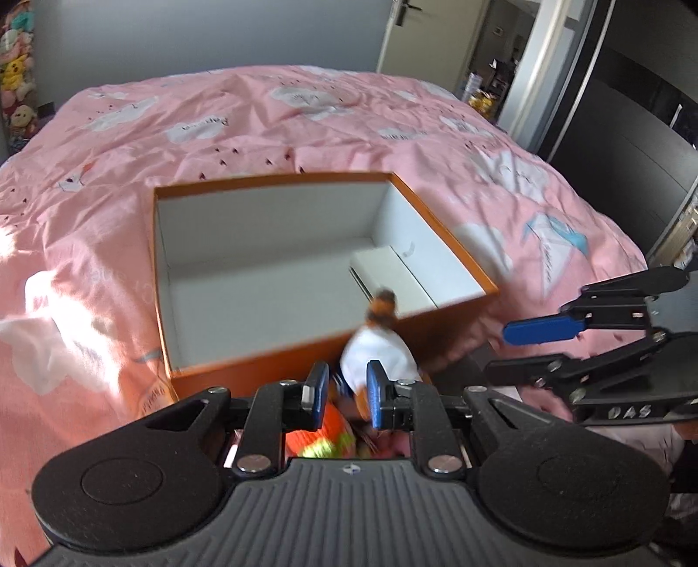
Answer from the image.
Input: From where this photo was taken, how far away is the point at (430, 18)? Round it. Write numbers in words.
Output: one hundred sixty-seven centimetres
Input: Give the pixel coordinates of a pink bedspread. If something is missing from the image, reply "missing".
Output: (109, 175)
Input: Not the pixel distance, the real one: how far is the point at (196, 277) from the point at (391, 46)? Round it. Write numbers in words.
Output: two hundred twenty-six centimetres
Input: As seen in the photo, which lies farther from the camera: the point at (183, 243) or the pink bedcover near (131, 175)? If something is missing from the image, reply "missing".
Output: the pink bedcover near (131, 175)
